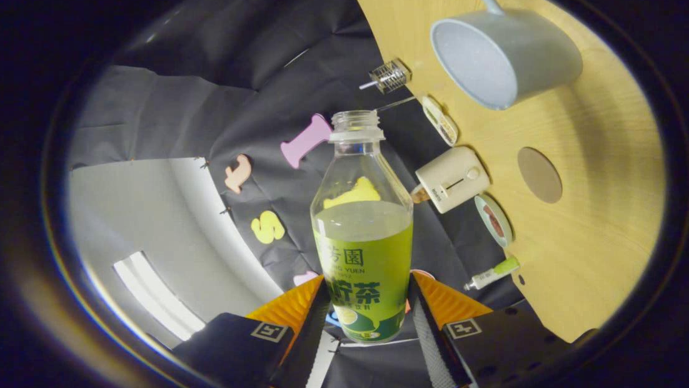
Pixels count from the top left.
the camera and the green cap at pixel 492,273 more than 10 inches apart? Write 1 for yes and 0 for no.
1
Which is closer to the camera if you compare the spot at pixel 300,178 and the spot at pixel 410,174?
spot at pixel 410,174
Let me know the depth of the spot at pixel 301,237. Measure in inches.
37.8
Of the two, the spot at pixel 393,251 and the spot at pixel 276,183, which is closest to the camera?
spot at pixel 393,251
How long would a straight line from the spot at pixel 301,237 to the green cap at pixel 492,273 be? Measure in inches.
33.2
Let me check the distance from the spot at pixel 393,251 to the spot at pixel 299,120. Measure in inches.
36.1
Find the distance between the spot at pixel 276,183 and the spot at pixel 460,221. Measure in inches.
34.0
From the camera, how far is the spot at pixel 299,120? Measure in inches.
34.4
